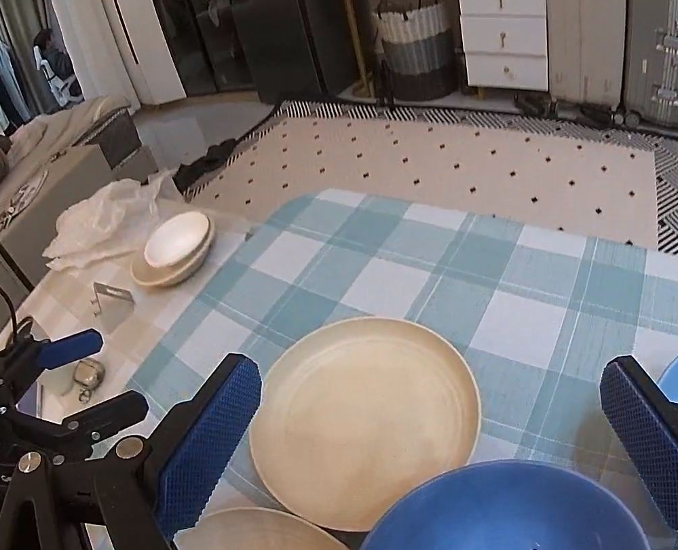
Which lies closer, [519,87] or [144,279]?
[144,279]

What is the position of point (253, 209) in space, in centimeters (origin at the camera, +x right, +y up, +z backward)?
(-35.8, 26.2, -167.6)

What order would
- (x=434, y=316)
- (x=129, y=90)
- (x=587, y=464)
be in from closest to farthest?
(x=587, y=464), (x=434, y=316), (x=129, y=90)

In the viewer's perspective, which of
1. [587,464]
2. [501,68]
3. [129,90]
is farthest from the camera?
[129,90]

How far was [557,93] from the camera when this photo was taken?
1511 mm

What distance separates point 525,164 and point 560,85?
0.49 m

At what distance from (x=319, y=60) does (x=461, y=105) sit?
81.4 cm

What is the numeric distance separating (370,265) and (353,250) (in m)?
0.04

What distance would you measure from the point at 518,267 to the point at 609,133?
1.40 m

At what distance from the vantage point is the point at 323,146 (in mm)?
1890

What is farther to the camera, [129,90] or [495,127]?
[129,90]

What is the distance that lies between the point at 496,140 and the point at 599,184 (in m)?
0.50

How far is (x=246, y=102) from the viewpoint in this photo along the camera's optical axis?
2.65 metres

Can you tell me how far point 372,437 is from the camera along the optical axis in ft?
1.21

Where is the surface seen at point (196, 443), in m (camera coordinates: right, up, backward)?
(-0.032, -0.036, -0.081)

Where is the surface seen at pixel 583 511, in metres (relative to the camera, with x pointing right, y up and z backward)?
(0.147, -0.160, -0.204)

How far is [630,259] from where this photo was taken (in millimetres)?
409

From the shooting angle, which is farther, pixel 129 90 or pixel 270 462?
pixel 129 90

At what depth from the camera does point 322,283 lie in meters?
0.54

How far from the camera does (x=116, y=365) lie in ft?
2.19

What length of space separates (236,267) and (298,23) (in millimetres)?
1836

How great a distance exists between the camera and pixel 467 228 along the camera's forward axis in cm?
52.8

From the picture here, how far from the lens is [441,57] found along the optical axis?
70.51 inches
